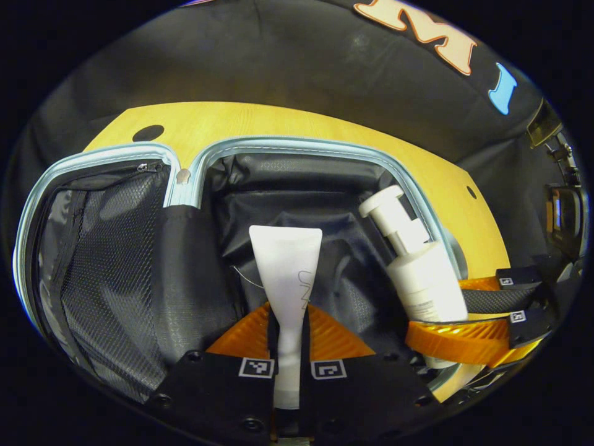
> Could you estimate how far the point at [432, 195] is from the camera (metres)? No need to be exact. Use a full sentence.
Relative to the camera, the point at [432, 195] sits at a depth of 0.36 meters.
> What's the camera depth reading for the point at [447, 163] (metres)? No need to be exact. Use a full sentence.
The point at [447, 163] is at a depth of 0.51 meters.
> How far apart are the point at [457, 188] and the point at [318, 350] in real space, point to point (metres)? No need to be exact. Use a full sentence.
The direct distance between the point at [457, 188] and the point at [318, 350] works out to 0.63 meters.
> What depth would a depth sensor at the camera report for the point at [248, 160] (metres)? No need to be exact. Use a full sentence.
From where the picture was taken, the point at [248, 160] is about 0.17 meters away.
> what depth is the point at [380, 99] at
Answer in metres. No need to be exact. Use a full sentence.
From the lens, the point at [380, 99] is about 0.33 meters away.
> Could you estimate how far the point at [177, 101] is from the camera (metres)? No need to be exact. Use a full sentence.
Seen from the camera, the point at [177, 101] lies at a depth of 0.28 meters.
